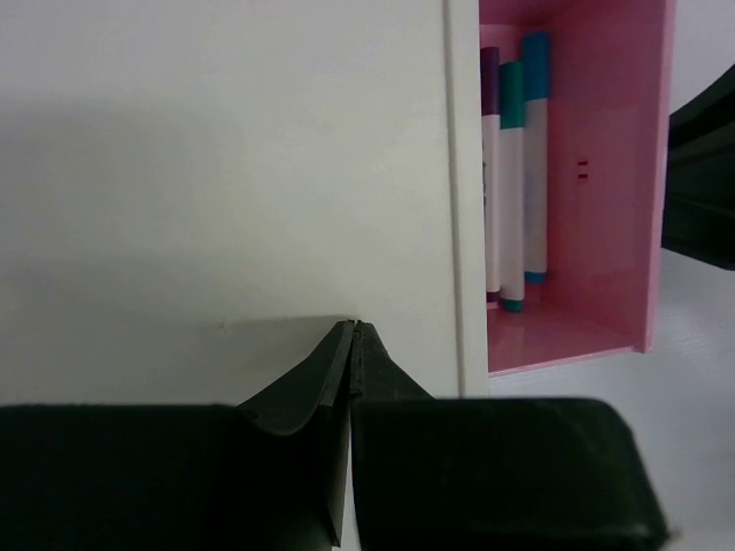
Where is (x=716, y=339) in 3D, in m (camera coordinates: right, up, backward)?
(0.295, -0.054, -0.382)

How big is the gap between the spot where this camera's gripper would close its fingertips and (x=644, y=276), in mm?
120

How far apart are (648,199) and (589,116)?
45mm

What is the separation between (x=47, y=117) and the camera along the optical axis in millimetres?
119

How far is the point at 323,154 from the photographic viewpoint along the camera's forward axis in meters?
0.14

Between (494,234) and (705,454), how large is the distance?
0.35 metres

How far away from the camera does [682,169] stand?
0.19m

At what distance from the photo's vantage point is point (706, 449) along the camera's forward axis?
0.40 metres

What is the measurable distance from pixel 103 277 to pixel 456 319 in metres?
0.11

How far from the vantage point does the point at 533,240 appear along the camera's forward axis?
0.742 ft

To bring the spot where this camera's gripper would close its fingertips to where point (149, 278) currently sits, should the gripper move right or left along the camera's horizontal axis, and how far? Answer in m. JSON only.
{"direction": "left", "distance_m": 0.059}

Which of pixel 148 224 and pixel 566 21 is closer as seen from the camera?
pixel 148 224

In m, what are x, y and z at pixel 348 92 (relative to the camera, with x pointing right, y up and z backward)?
(-0.007, 0.055, -0.135)

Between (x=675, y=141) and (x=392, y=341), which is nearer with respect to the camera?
(x=392, y=341)

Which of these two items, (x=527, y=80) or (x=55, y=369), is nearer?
(x=55, y=369)

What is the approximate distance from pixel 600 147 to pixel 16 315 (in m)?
0.22

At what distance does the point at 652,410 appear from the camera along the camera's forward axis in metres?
0.38

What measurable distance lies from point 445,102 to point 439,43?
1.8 cm

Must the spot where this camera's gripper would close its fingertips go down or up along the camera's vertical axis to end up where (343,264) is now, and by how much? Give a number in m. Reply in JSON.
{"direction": "up", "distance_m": 0.022}

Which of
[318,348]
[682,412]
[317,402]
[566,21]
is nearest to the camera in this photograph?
[317,402]

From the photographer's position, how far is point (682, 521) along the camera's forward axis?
1.362 ft

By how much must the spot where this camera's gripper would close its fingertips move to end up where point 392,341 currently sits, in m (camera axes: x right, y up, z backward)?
(0.014, -0.004, -0.002)

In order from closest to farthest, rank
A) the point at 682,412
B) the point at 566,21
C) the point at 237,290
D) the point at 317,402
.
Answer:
the point at 317,402 < the point at 237,290 < the point at 566,21 < the point at 682,412

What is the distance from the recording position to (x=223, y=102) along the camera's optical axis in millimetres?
128

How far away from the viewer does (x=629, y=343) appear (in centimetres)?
18.4

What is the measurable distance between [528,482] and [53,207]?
0.458ft

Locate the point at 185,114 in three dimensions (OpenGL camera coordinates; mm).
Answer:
(-53, 46, -126)
